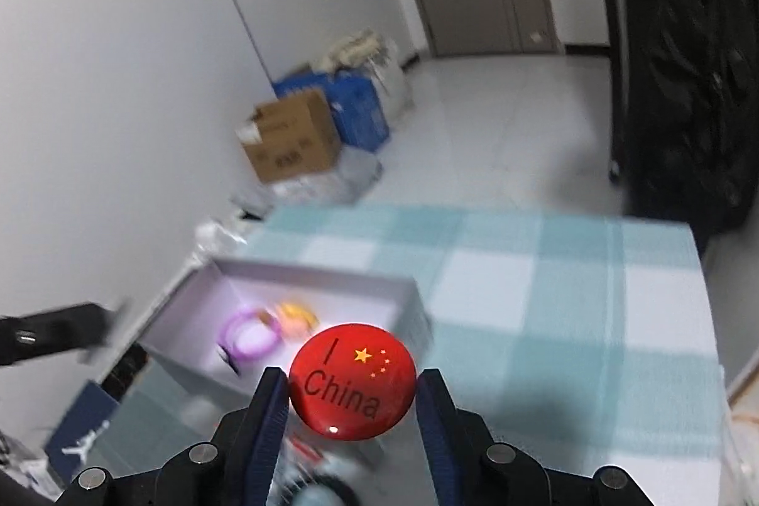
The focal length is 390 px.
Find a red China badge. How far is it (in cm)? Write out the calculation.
Position in the image: (354, 390)
Edge pixels: (352, 323), (352, 441)
Size in the image = 441 - 323 = 118 px
Real size ≈ 4.0 cm
Distance from the camera = focal length · real size / size in the image = 390 · 4.0 / 118 = 13.2 cm
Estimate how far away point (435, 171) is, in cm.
121.9
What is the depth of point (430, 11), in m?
2.00
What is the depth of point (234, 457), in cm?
7.7
